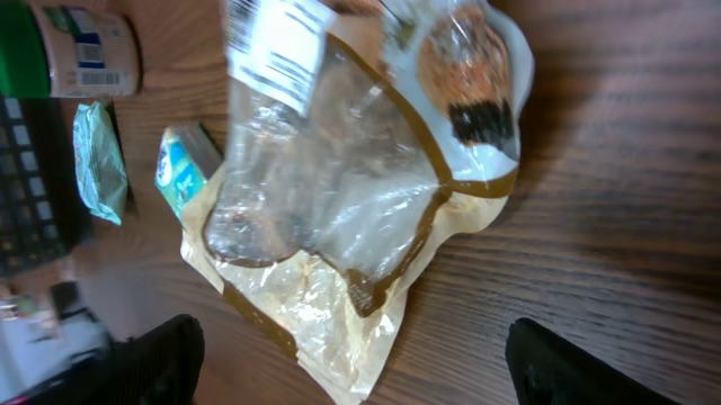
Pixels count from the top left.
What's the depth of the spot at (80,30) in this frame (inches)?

10.2 inches.

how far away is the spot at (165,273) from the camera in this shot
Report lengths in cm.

38.4 centimetres.

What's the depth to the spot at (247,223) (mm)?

173 millimetres.

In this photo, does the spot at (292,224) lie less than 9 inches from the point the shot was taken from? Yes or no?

Yes.

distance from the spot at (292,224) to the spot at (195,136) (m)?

0.126 metres.

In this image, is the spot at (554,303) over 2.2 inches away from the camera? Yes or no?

Yes.

